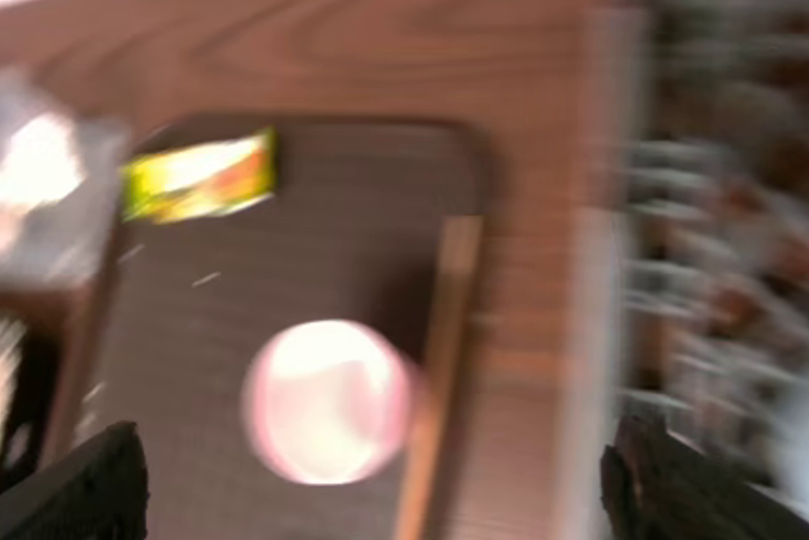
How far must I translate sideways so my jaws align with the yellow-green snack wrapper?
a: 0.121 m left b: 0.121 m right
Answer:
a: 0.121 m left
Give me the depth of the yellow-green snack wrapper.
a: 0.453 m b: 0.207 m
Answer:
a: 0.453 m
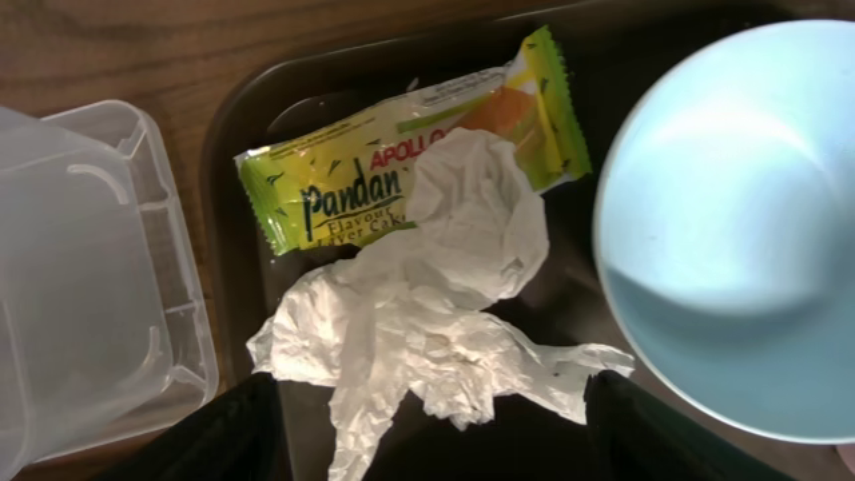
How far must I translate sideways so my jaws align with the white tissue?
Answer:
0.017 m left.
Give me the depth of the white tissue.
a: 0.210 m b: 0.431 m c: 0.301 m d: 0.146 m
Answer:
d: 0.146 m
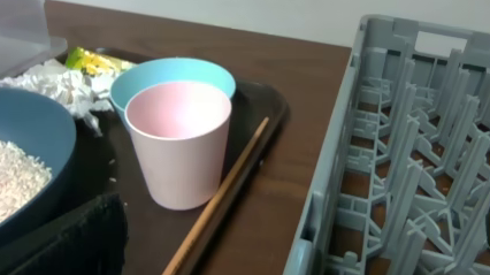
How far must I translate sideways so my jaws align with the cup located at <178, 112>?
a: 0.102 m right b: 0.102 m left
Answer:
b: 0.102 m left
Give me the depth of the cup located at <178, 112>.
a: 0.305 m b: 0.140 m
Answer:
a: 0.305 m
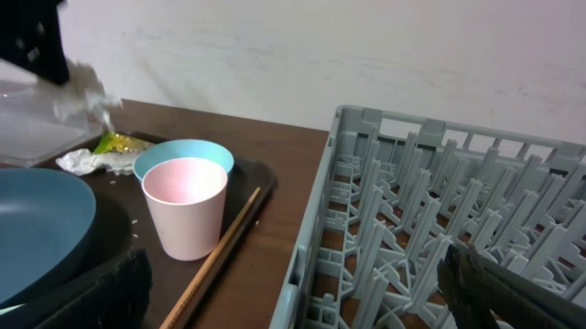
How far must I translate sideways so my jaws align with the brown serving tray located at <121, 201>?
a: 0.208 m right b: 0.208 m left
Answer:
b: 0.208 m left
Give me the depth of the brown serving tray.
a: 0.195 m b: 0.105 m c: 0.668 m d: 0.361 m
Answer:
d: 0.361 m
